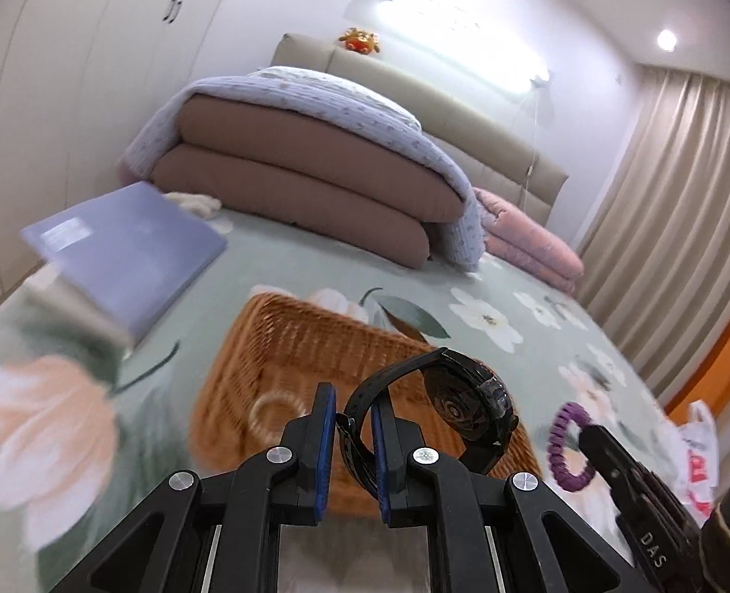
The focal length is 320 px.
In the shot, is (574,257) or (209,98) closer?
(209,98)

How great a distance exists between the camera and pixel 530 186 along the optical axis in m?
1.740

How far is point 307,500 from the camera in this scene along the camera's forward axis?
66mm

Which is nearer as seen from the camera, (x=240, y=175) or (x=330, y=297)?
(x=330, y=297)

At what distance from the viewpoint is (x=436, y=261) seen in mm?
844

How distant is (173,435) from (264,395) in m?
0.086

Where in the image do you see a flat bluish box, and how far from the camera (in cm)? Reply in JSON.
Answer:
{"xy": [128, 250], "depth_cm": 28.9}

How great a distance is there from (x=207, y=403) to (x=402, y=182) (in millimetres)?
577

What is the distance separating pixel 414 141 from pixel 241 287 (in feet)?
1.473

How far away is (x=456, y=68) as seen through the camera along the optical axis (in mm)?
1506

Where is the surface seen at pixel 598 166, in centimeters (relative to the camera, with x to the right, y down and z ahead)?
(176.2, -99.7, 180.4)

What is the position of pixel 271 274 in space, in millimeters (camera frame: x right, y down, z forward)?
(-135, -32, 454)

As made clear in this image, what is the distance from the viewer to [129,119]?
3.353 ft

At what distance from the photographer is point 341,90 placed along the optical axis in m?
0.957

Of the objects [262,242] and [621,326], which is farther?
[621,326]

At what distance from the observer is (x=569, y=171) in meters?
1.840

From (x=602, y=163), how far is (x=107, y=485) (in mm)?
2822

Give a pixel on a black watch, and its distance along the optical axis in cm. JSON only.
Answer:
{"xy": [467, 406], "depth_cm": 12.7}

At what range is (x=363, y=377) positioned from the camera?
1.067 ft
